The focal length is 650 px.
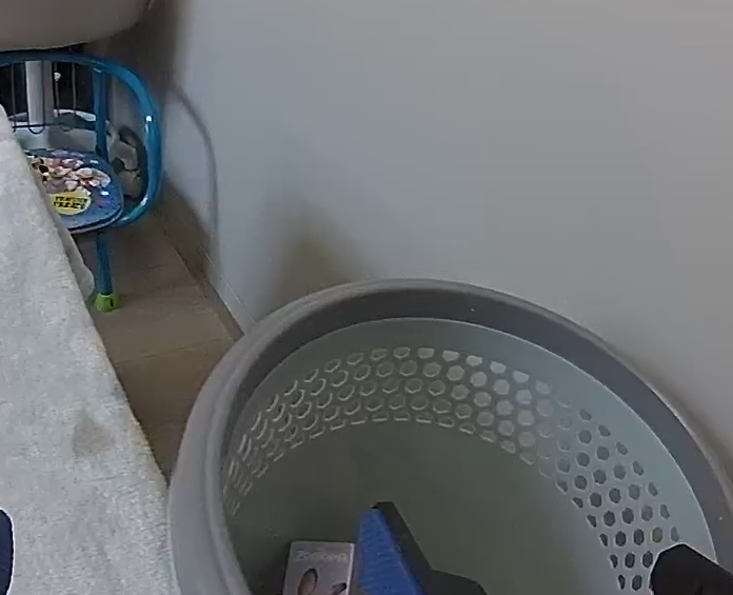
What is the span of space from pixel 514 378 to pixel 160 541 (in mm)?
218

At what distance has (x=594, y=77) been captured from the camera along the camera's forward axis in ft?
1.289

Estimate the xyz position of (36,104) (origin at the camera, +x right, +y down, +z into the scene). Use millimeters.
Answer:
(-562, -360, 1009)

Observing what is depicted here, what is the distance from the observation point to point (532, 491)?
0.376m

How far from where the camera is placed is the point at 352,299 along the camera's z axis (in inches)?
12.03

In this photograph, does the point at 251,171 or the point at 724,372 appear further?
the point at 251,171

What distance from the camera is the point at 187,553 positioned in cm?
18.4

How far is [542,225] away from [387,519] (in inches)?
15.04

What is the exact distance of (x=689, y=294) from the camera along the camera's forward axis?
368mm

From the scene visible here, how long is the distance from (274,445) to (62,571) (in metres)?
0.136

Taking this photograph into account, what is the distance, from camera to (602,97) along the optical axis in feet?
1.286

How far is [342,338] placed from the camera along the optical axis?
313 millimetres

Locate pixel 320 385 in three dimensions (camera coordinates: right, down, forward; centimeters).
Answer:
(-2.3, 4.4, 32.2)

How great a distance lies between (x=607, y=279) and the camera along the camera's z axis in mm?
421

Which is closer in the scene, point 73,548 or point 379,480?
point 73,548

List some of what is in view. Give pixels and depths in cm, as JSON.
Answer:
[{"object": "small blue chair", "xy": [76, 156], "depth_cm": 94.3}, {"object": "white wall", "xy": [602, 18], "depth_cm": 37.4}]

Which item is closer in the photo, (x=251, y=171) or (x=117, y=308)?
(x=251, y=171)

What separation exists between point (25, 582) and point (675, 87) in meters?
0.413
